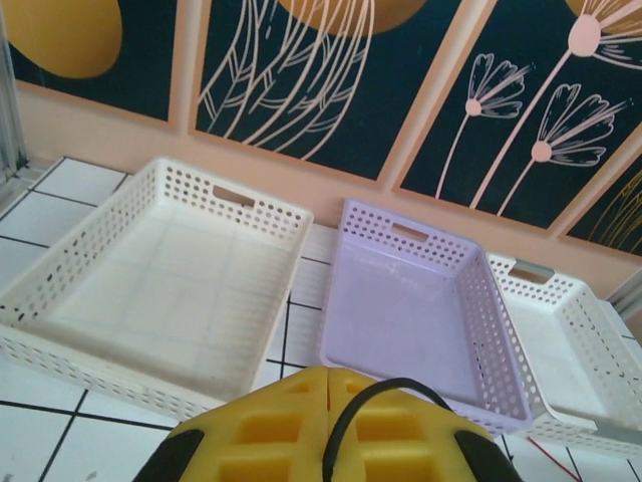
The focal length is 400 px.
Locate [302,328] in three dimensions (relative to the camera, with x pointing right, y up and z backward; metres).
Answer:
(-0.023, -0.117, -0.542)

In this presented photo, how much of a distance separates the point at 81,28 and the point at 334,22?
33.9 centimetres

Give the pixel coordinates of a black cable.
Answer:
[340,426]

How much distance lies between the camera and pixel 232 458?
0.194 feet

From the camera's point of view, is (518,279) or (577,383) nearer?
(577,383)

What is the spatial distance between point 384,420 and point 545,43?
63.0 cm

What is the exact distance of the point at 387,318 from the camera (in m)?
0.602

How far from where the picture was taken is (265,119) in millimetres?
610

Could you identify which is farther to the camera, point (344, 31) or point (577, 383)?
point (577, 383)

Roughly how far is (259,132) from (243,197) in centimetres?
10.5

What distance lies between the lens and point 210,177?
0.599m

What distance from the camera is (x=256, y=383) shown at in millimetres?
378

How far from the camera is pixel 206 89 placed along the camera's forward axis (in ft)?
1.902

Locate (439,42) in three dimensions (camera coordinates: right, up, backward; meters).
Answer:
(0.165, 0.273, -0.537)

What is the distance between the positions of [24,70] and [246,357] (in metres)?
0.516

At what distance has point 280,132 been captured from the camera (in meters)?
0.622

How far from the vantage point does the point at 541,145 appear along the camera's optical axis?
0.635 metres
